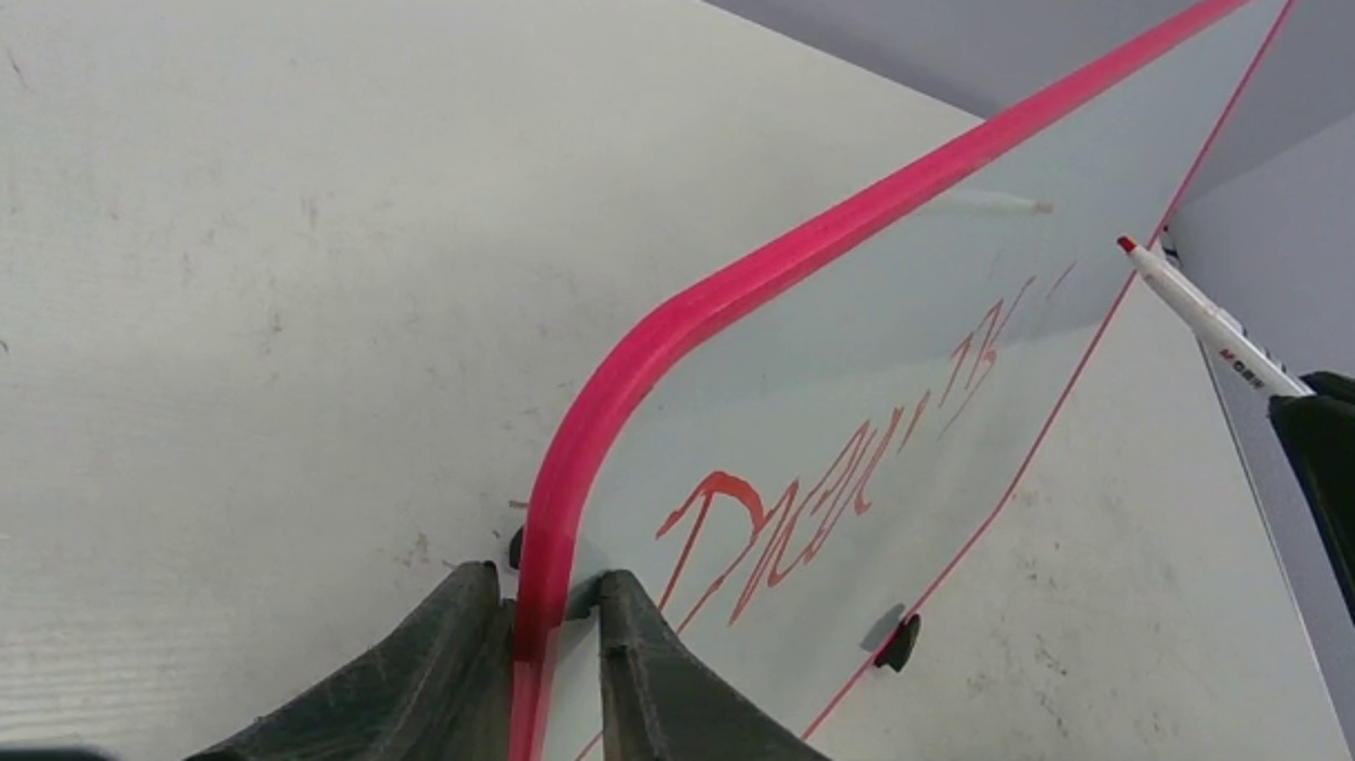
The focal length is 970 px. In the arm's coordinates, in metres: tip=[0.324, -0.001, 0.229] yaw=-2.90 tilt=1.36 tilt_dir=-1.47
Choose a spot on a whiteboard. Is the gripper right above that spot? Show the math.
Whiteboard: at (799, 432)
Where the gripper would land: (549, 586)
Gap right in the picture ≈ 0.052 m
Gap up in the picture ≈ 0.040 m
Picture right, in the arm's axes = (cos(yaw), sin(yaw)) = (cos(-2.90), sin(-2.90)) = (-0.971, -0.239)
Picture up, in the arm's axes = (-sin(yaw), cos(yaw)) = (0.239, -0.971)
Move = gap right · picture right + gap up · picture up = 0.052 · (-0.971, -0.239) + 0.040 · (0.239, -0.971) = (-0.041, -0.051) m
New position = tip + move = (0.324, -0.001) + (-0.041, -0.051) = (0.283, -0.052) m
Length of the move = √((-0.041)² + (-0.051)²) = 0.065 m
Lined up (within 0.02 m)? 0.065 ≥ 0.02, so no
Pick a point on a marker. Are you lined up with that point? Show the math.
Marker: at (1213, 325)
Where the gripper would land: (549, 586)
Gap right in the picture ≈ 0.214 m
Gap up in the picture ≈ 0.114 m
Picture right, in the arm's axes = (cos(yaw), sin(yaw)) = (cos(-2.90), sin(-2.90)) = (-0.971, -0.239)
Picture up, in the arm's axes = (-sin(yaw), cos(yaw)) = (0.239, -0.971)
Move = gap right · picture right + gap up · picture up = 0.214 · (-0.971, -0.239) + 0.114 · (0.239, -0.971) = (-0.181, -0.162) m
New position = tip + move = (0.324, -0.001) + (-0.181, -0.162) = (0.143, -0.163) m
Length of the move = √((-0.181)² + (-0.162)²) = 0.243 m
Lined up (within 0.02 m)? 0.243 ≥ 0.02, so no
